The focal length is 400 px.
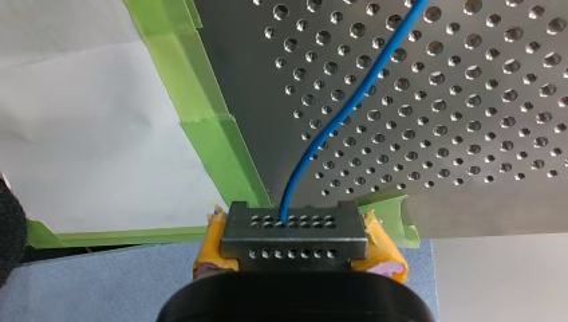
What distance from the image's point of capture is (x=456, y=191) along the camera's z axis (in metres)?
0.310

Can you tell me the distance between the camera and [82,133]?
1.117ft

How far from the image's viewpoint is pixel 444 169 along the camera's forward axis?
302 mm

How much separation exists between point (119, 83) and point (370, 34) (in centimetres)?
18.0

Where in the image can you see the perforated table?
[469,134]

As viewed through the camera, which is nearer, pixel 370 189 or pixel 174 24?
pixel 174 24

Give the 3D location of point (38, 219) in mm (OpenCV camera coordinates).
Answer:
(-280, 53, 458)

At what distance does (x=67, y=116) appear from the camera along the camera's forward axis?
12.96 inches

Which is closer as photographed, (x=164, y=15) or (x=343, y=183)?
(x=164, y=15)

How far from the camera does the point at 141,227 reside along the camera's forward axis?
1.409 ft

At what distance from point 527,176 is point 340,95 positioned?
146 millimetres

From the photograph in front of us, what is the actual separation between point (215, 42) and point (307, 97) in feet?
0.230

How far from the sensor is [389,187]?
0.319m

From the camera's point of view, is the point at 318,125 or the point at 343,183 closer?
the point at 318,125

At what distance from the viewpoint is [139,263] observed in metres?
0.460

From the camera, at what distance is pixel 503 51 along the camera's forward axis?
228 millimetres

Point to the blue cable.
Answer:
(348, 106)

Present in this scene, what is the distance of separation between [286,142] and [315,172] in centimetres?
3.7

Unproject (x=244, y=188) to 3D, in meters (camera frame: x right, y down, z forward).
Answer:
(-0.036, 0.014, 0.350)
